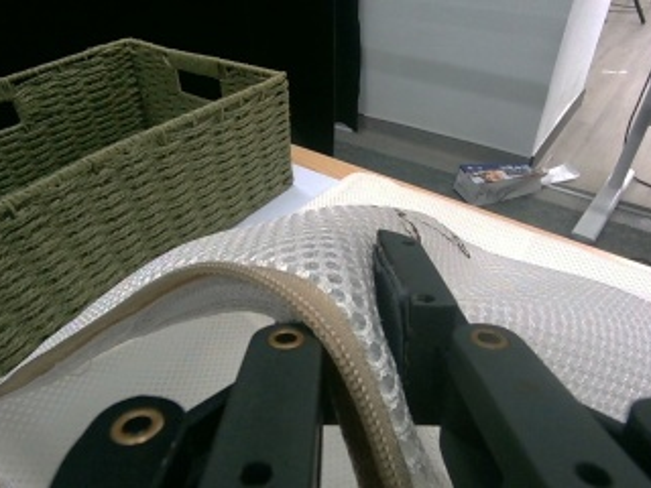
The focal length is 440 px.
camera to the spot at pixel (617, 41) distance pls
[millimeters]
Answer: 2558 millimeters.
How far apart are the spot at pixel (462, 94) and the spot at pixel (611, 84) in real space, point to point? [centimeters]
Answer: 110.9 centimeters.
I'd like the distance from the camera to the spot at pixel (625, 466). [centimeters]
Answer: 4.7 centimeters.
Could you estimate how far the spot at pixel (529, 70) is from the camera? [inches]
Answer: 54.0 inches.
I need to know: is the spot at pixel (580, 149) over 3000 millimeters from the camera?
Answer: No.
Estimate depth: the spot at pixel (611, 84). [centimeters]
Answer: 212.3 centimeters.
